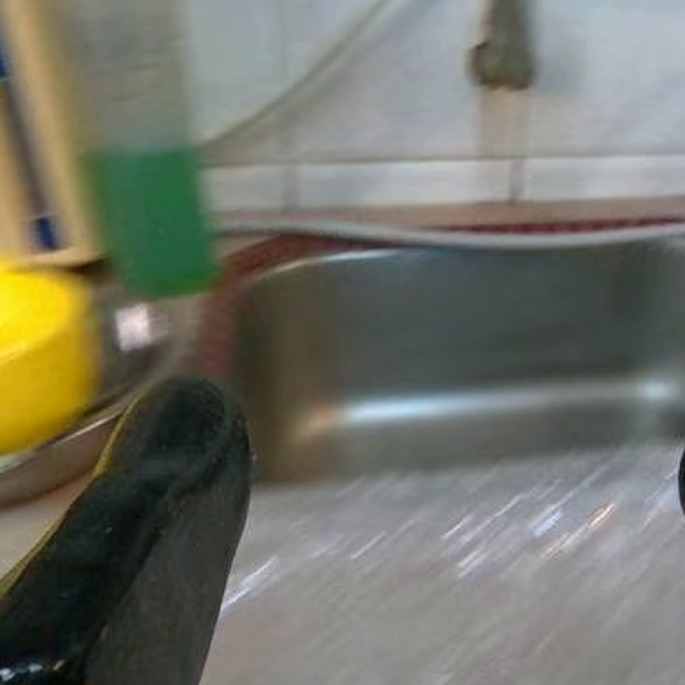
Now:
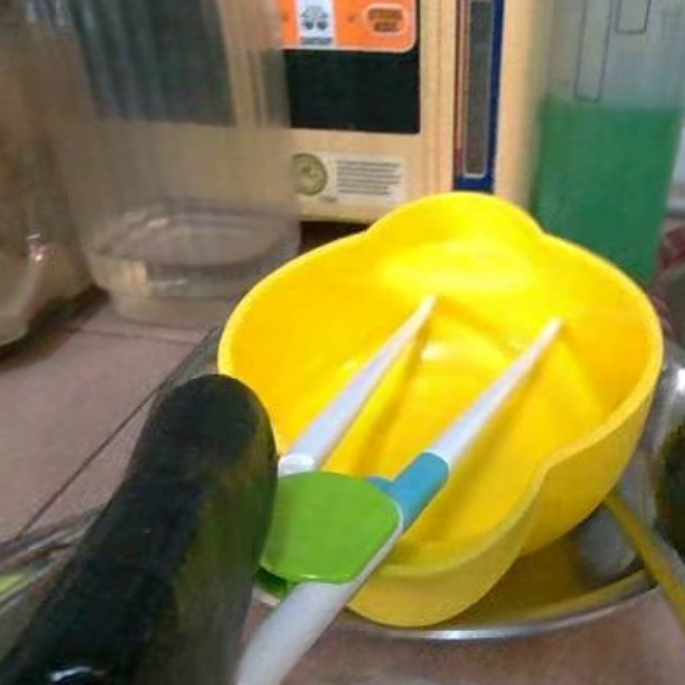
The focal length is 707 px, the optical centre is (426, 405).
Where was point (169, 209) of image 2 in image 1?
out of view
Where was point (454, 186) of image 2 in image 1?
[31, 226]
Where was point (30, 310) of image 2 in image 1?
out of view
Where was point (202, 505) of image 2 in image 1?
on the gripper
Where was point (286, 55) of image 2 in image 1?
out of view
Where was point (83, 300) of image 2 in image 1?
out of view
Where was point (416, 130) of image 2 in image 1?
out of view
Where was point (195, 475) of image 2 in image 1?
on the gripper
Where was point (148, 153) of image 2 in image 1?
out of view
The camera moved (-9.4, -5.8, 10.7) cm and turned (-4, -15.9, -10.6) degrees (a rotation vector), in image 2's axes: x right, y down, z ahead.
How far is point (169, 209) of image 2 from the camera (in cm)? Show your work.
Match in image 1: out of view, so can't triangulate
Depth by eye ≈ 28.4 cm
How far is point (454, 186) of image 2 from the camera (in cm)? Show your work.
Match in image 1: (31, 226)
Lens distortion: small
Without the rotation = (31, 226) rotated by (4, 15.9, 10.6) degrees = (292, 145)
Shift in x = 292 - 454 = -162 px
Pixels from centre = 292 - 426 = -134 px
Depth = (focal length · move right - pixels from centre · move ahead) / shift = (707 · (-9.4) - (-134) · 10.7) / (-162) = (-6645.8 - (-1433.8)) / (-162) = -5212 / (-162) = 32.2 cm
